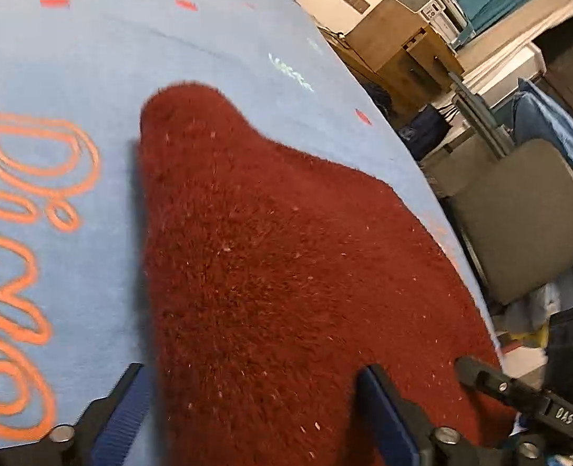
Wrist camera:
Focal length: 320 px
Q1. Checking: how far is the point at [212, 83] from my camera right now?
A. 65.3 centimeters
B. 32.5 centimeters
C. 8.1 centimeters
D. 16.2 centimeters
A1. B

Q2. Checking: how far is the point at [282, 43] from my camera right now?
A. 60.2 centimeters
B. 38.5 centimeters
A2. A

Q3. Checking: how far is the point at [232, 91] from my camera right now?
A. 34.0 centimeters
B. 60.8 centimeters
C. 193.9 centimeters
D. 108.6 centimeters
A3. A

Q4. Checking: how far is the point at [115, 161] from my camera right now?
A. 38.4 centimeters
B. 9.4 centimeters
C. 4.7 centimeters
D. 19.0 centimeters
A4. D

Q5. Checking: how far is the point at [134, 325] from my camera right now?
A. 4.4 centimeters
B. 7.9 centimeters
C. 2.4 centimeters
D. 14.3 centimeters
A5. D

